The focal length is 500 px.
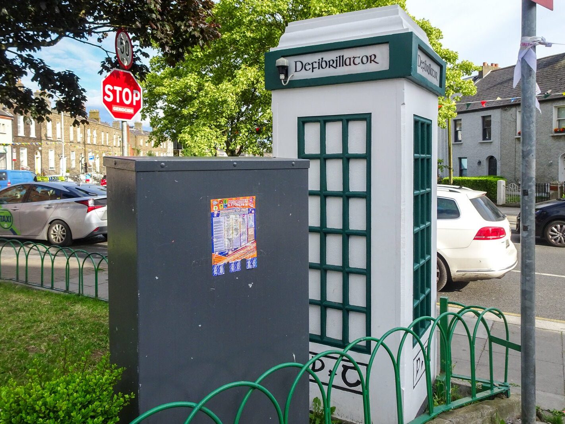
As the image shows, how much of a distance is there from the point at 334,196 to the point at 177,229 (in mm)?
1776

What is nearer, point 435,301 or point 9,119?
point 435,301

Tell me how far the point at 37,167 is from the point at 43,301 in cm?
5288

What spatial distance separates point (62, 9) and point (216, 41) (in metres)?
15.0

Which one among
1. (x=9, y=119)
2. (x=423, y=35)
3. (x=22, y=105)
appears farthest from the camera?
(x=9, y=119)

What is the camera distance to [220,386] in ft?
7.56

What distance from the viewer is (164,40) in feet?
26.0

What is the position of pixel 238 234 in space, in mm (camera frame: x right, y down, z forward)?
(-207, 105, 2342)

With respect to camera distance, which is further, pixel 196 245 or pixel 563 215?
pixel 563 215

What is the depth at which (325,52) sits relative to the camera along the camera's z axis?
3.62m

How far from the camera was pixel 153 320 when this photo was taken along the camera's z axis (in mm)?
2053

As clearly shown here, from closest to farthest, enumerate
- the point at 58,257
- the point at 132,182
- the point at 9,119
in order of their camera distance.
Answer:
the point at 132,182 → the point at 58,257 → the point at 9,119

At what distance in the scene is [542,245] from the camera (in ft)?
42.7

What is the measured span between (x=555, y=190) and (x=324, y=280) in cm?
2274

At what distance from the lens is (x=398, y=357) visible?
310cm

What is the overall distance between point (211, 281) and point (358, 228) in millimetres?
1640

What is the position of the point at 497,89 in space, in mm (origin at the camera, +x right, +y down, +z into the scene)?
(14081, -8009, 32438)

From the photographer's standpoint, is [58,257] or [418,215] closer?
[418,215]

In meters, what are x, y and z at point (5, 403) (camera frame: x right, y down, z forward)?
(-1.00, 0.69, 1.78)

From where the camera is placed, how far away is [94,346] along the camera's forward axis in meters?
4.85

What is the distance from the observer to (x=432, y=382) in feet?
14.6

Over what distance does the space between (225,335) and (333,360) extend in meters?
1.70

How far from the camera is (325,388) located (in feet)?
12.4
